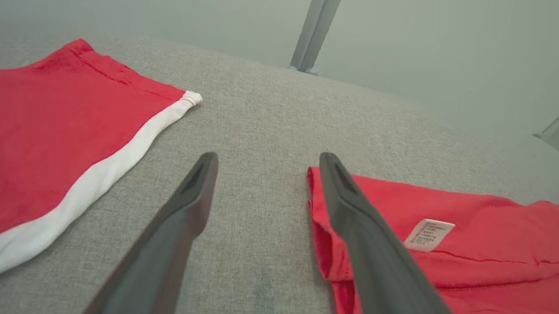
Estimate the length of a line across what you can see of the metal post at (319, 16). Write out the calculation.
Actual size ≈ 7.0 cm
Edges: (307, 12), (332, 21)
Size in the image = sqrt((332 - 307)^2 + (21 - 12)^2) = 27 px
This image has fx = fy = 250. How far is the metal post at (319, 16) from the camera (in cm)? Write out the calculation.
Depth = focal length * actual size / size in the image = 250 * 7.0 / 27 = 64.8 cm
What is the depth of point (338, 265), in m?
0.16
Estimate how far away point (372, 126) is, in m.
0.32
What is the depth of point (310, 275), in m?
0.17
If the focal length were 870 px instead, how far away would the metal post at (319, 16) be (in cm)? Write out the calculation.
Depth = focal length * actual size / size in the image = 870 * 7.0 / 27 = 225.6 cm
